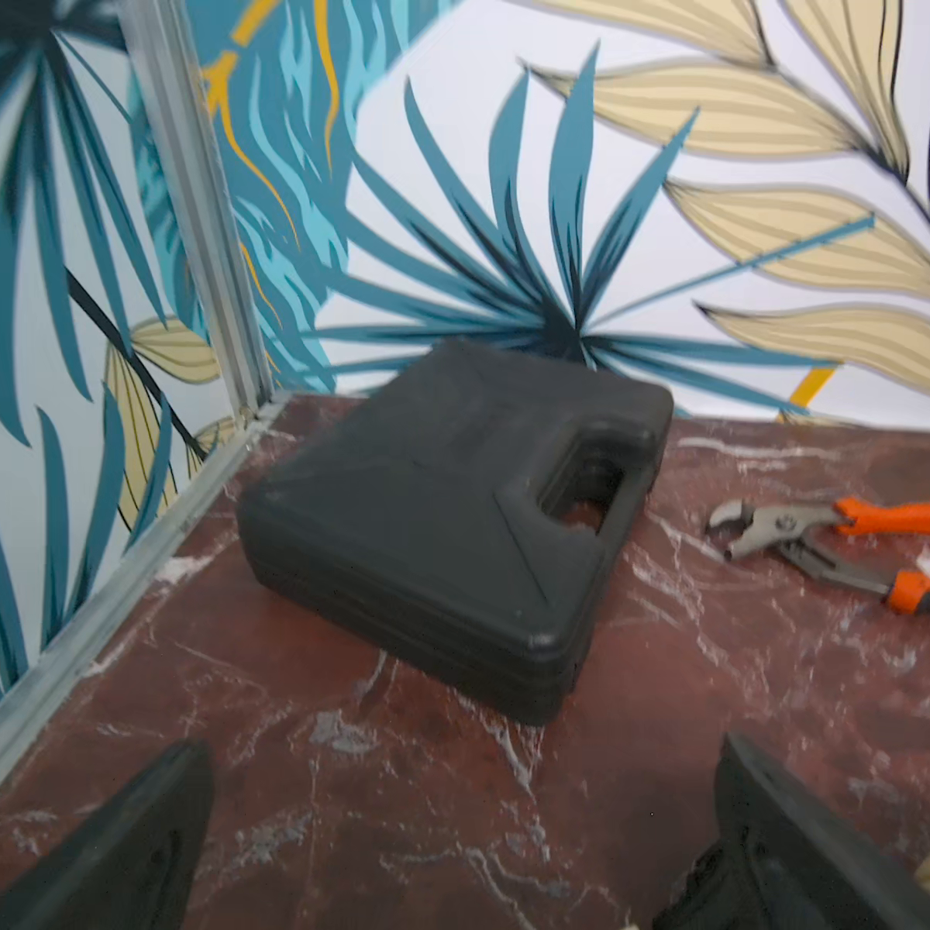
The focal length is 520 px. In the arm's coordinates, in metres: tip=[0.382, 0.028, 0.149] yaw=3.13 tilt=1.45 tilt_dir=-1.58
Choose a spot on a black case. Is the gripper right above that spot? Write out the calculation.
Black case: pixel (404, 528)
Where the gripper would land: below the image
Gap right in the image ≈ -0.024 m
Gap up in the image ≈ 0.142 m
Image right, in the arm's axes = (cos(yaw), sin(yaw)) = (cos(3.13), sin(3.13)) = (-1.000, 0.012)
Image up, in the arm's axes = (-sin(yaw), cos(yaw)) = (-0.012, -1.000)
Move = gap right · image right + gap up · image up = -0.024 · (-1.000, 0.012) + 0.142 · (-0.012, -1.000) = (0.022, -0.142) m
New position = tip + move = (0.382, 0.028) + (0.022, -0.142) = (0.404, -0.114) m
Length of the move = √(0.022² + (-0.142)²) = 0.144 m
Lined up (within 0.02 m)? 0.144 ≥ 0.02, so no
